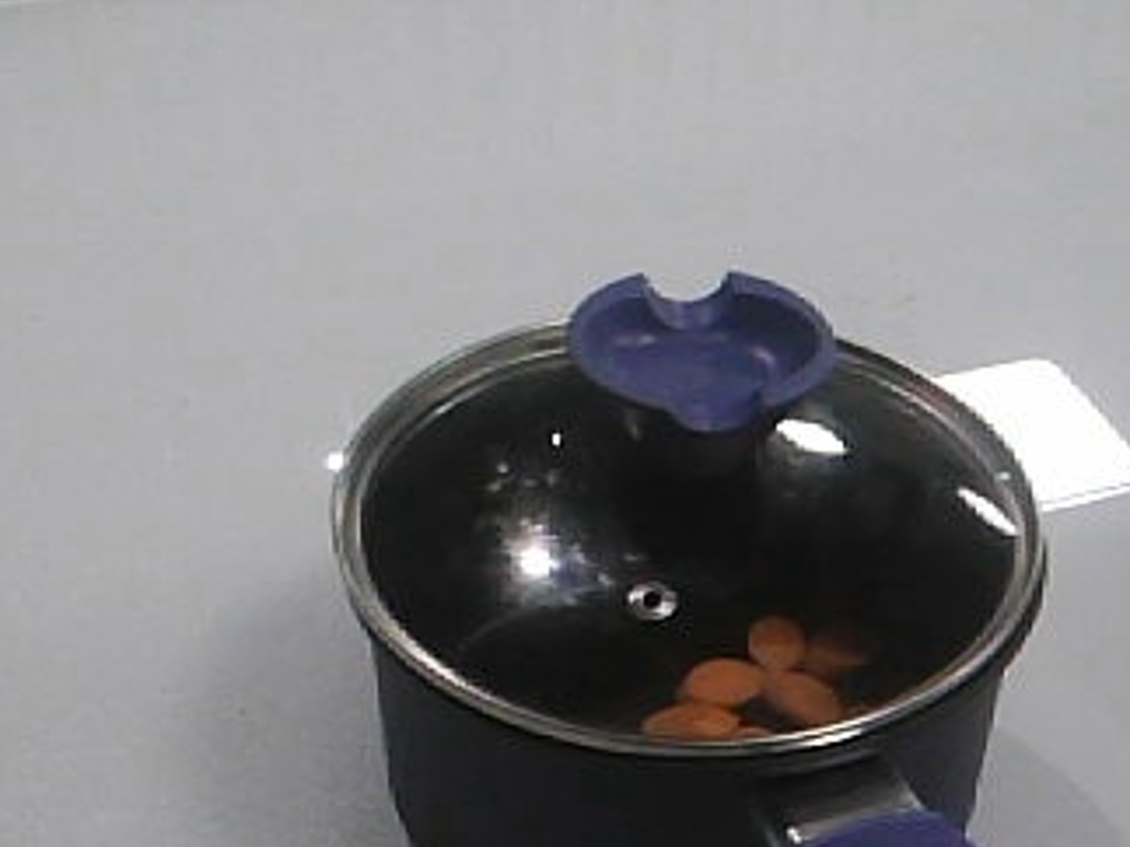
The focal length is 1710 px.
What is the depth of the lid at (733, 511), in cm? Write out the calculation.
Physical size ≈ 16.8 cm
Edge pixels: (337, 521), (1033, 504)
Size in pixels = √((1033 − 337)² + (521 − 504)²) = 696 px
Depth = focal length × physical size ÷ size in pixels = 1710 × 16.8 ÷ 696 = 41.3 cm
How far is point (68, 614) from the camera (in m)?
0.515
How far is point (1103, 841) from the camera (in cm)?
46.0
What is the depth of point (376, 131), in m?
0.763
